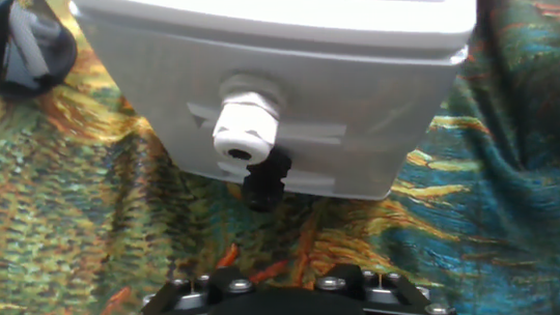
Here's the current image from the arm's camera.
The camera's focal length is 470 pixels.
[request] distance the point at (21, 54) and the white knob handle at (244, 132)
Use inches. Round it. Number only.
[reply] 11
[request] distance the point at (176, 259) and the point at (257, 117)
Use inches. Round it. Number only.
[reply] 7
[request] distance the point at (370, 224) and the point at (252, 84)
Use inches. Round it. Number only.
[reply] 7
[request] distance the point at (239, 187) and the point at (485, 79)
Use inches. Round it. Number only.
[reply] 9
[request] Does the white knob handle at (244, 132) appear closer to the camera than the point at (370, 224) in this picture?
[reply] Yep
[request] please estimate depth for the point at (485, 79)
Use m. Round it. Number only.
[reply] 0.39
